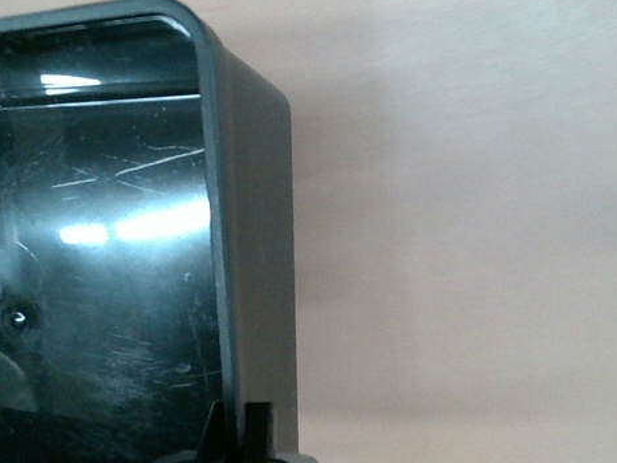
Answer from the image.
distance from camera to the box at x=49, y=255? About 22.0cm from the camera.
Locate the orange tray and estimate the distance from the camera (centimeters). I don't see any orange tray in this image.
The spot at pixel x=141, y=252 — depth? Close to 21.1cm.
